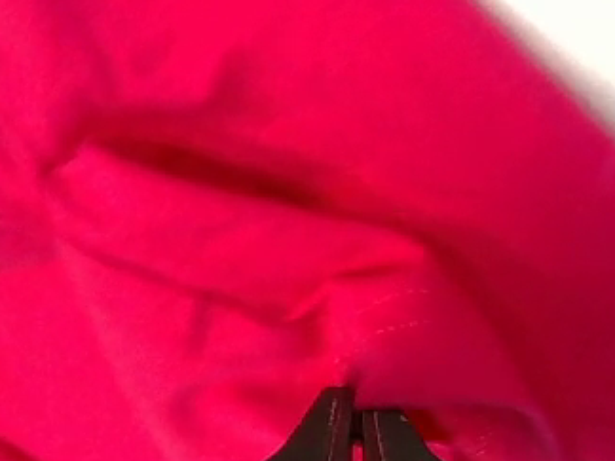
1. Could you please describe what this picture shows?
A close-up view shows rumpled bright red fabric with a line of stitching, dark gripper tips at the bottom edge, and a white area in the top right corner.
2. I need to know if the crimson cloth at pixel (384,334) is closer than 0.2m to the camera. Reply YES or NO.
YES
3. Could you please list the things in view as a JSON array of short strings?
["red fabric", "black gripper tips", "white surface"]
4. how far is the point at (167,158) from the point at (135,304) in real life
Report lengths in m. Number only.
0.035
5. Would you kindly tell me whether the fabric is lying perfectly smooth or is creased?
The fabric is creased, with several folds and wrinkles.
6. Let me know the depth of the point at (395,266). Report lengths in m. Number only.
0.152
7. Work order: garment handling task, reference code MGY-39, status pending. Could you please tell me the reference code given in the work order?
The reference code in the work order is MGY-39.
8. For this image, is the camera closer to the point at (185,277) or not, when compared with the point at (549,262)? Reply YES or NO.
NO
